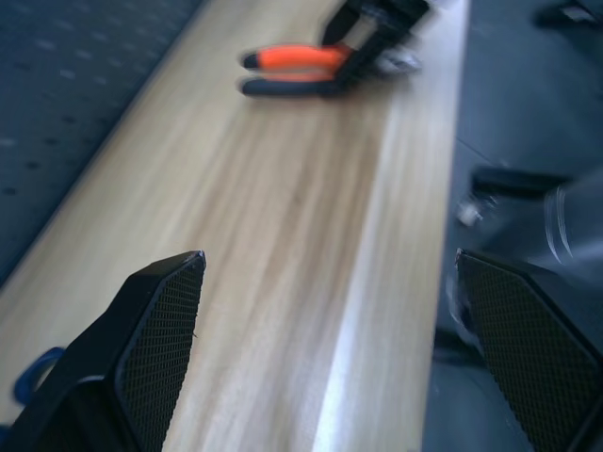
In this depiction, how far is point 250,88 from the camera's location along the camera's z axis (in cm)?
33.2

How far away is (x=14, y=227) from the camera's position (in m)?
0.286

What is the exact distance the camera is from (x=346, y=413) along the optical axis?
0.206 metres

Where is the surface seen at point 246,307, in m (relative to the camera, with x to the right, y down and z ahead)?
(-0.036, 0.052, 0.243)

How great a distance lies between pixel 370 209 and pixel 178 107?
210mm

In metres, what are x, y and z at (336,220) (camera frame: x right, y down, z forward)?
(0.026, -0.005, 0.270)

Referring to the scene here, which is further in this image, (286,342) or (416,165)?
(416,165)

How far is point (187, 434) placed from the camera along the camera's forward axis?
209mm

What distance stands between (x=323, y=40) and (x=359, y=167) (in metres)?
0.129

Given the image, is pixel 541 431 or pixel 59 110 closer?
pixel 541 431

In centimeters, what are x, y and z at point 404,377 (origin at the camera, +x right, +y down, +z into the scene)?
(5.9, 8.6, 21.2)

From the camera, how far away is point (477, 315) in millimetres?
96

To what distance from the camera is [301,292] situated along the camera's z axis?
0.244 m

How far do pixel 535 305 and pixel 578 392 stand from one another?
0.64 inches

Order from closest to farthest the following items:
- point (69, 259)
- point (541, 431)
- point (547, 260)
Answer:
point (541, 431), point (69, 259), point (547, 260)

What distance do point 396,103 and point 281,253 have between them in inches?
6.79

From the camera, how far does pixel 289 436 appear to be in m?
0.203

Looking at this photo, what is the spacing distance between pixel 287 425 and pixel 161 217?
0.176 metres

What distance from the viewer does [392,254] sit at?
9.93 inches

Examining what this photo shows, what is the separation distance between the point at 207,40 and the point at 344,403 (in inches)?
15.00

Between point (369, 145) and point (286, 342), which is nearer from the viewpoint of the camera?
point (286, 342)

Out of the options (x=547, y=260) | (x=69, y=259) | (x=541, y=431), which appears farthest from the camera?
(x=547, y=260)

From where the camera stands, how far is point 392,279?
243 millimetres
